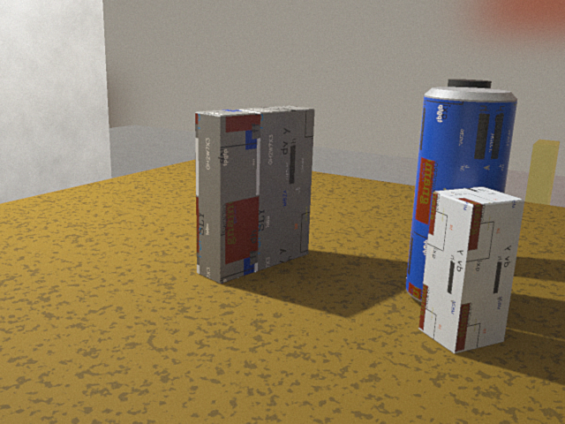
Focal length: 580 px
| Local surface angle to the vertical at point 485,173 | 0° |
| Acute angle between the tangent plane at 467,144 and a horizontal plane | 90° |
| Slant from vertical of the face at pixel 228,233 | 0° |
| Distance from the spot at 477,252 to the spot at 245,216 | 0.16 m |
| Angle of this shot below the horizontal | 16° |
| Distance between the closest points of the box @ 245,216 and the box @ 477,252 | 0.13 m |
